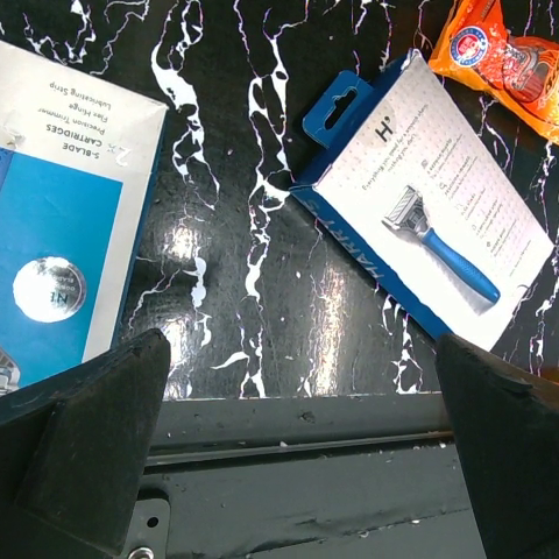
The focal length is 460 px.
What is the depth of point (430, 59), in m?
0.304
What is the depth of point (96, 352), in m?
0.209
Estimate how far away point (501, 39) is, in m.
0.305
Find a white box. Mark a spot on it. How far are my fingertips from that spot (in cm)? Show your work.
Where the fingertips would meet: at (305, 342), depth ≈ 14.9 cm
White box: at (438, 223), depth ≈ 29.4 cm
Ahead = object depth - fingertip depth = 29.4 - 14.9 = 14.5 cm
Right of the fingertips ≈ 8.4 cm
Down from the fingertips ≈ -5.9 cm
Distance = √(ahead² + right² + down²) = √(14.5² + 8.4² + (-5.9)²) = 17.8 cm
